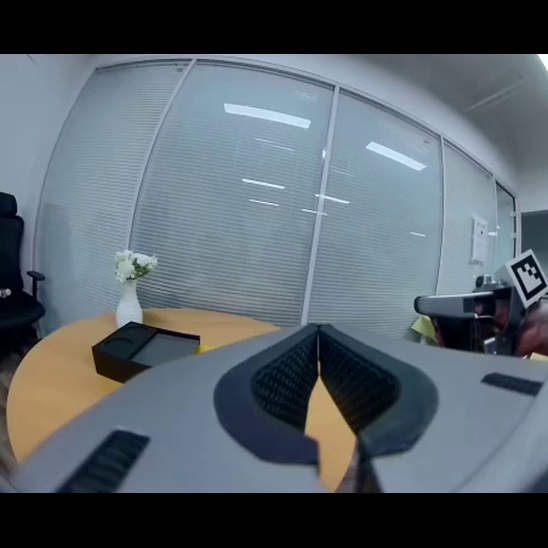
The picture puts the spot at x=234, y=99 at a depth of 87.5 cm.
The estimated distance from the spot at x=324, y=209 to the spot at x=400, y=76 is 169.1 cm.
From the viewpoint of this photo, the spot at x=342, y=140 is 94.7 cm away.
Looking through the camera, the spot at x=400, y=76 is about 82.8 cm away.
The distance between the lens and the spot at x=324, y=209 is 101.6 cm.
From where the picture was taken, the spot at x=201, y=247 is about 102.0 cm away.
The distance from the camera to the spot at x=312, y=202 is 101.2 cm.
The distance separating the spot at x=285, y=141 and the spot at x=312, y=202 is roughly 42.5 cm.
